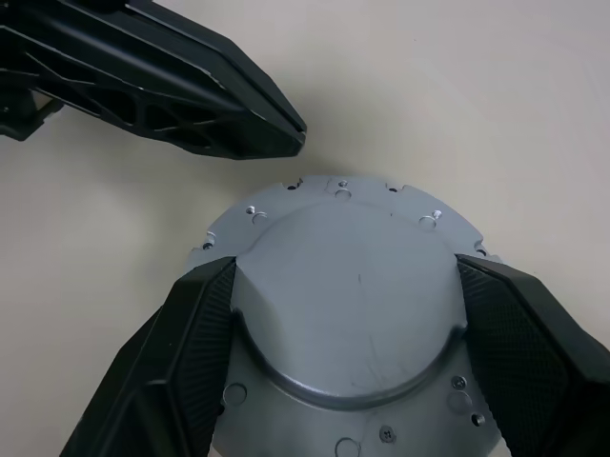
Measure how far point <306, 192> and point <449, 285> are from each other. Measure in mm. Around 48 mm, point to point.
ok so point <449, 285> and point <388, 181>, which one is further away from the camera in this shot Point <388, 181> is further away.
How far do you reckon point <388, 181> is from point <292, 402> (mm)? It comes to 100 mm.
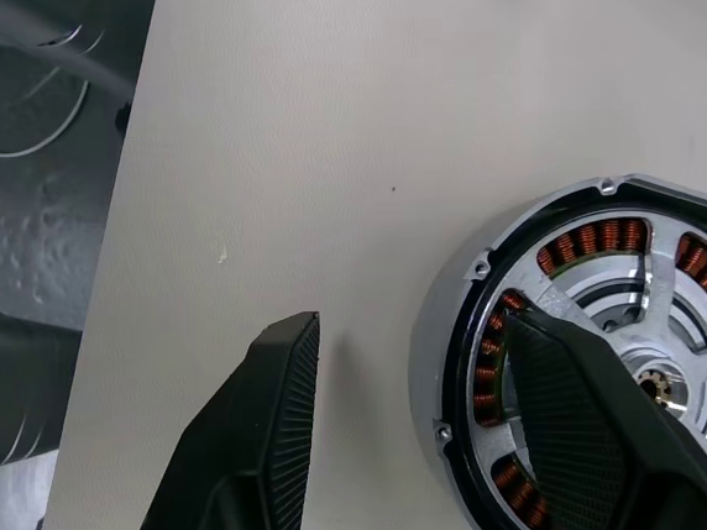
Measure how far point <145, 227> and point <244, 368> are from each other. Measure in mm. Around 68 mm, point to point.
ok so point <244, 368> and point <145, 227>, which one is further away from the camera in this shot Point <145, 227> is further away.
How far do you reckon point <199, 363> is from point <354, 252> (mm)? It comes to 49 mm.
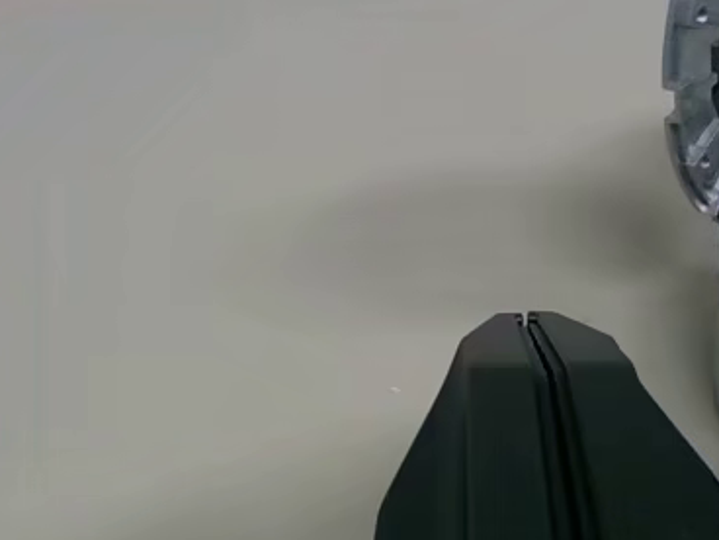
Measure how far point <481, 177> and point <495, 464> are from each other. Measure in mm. Around 200 mm, point to point.
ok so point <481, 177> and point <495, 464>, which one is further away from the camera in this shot Point <481, 177> is further away.
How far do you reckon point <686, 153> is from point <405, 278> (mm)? It comes to 91 mm.
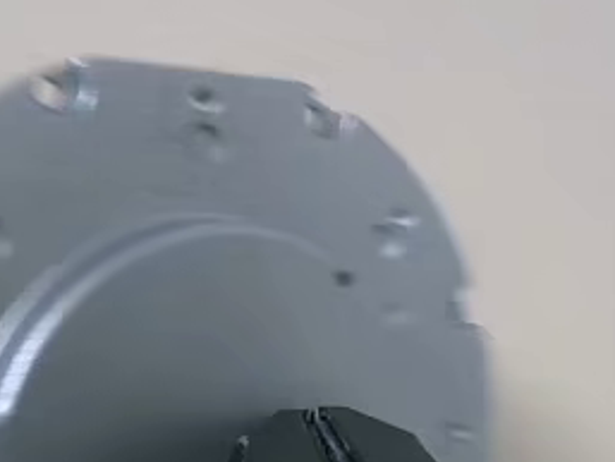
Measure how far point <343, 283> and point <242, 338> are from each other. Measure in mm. Around 15 mm, point to point.
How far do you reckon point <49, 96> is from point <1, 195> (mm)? It comes to 11 mm.
